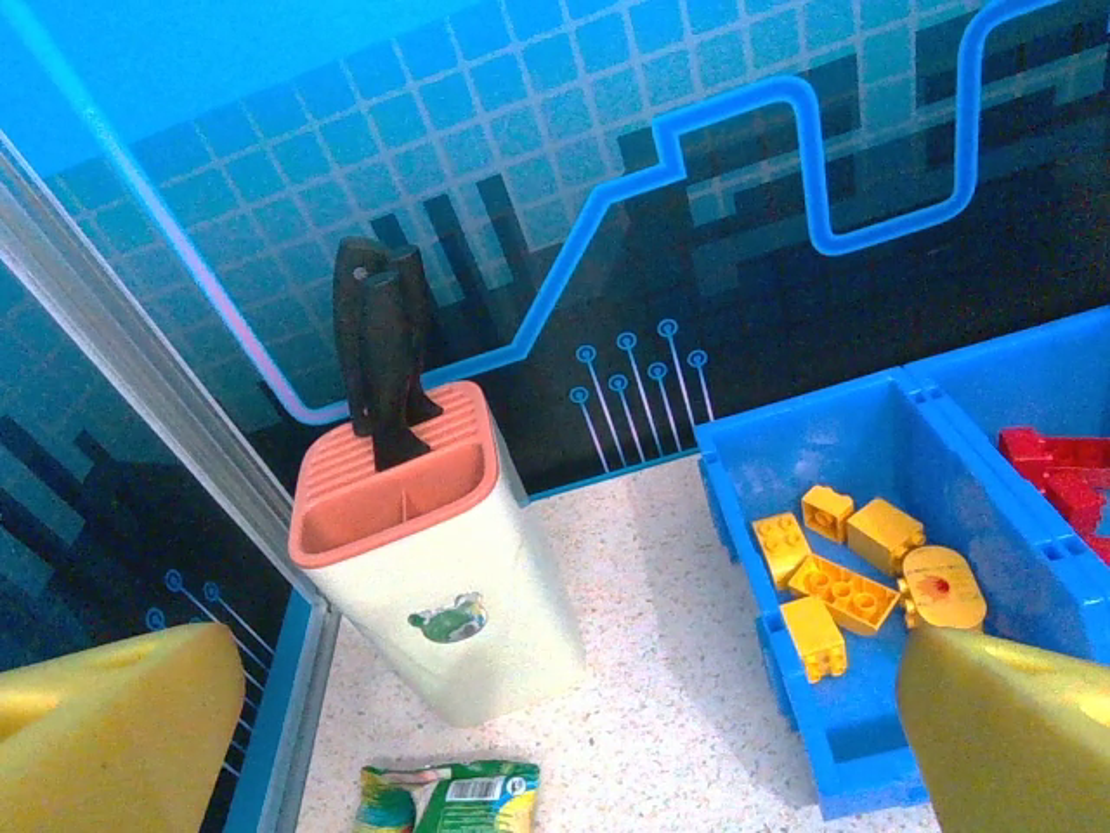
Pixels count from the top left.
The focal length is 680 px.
the yellow brick at (826, 511)_width:
3.4 cm
estimated 3D distance, the yellow brick at (826, 511) to the green packet at (483, 797):
30.9 cm
farther from camera (the yellow brick at (826, 511) vs the green packet at (483, 797)):
the yellow brick
